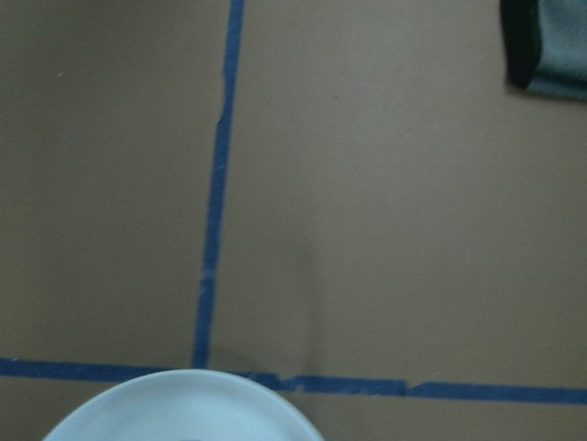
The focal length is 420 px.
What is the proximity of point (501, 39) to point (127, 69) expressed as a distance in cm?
26.8

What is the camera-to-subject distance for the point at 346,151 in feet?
0.94

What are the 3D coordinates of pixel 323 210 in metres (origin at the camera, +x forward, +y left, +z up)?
(0.276, -0.019, 0.005)

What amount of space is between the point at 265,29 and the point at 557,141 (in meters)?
0.22

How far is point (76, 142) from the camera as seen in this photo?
0.886ft

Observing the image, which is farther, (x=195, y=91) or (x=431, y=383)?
(x=195, y=91)

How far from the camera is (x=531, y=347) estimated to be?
0.889ft

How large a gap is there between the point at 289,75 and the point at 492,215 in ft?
0.55

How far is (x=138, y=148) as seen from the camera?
27.3cm

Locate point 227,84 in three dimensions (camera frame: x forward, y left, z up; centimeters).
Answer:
(28.7, 4.6, 9.1)

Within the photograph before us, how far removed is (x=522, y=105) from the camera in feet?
1.00

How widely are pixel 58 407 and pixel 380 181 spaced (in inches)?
9.32

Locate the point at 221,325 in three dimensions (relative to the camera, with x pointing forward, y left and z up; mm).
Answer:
(256, 44, -64)

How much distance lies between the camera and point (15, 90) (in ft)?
0.90

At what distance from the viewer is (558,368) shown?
0.27 meters

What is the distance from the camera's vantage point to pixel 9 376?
0.791 ft

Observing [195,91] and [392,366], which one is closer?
[392,366]

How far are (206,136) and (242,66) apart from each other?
5.6 centimetres

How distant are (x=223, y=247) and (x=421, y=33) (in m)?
0.21

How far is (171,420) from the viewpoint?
240 millimetres
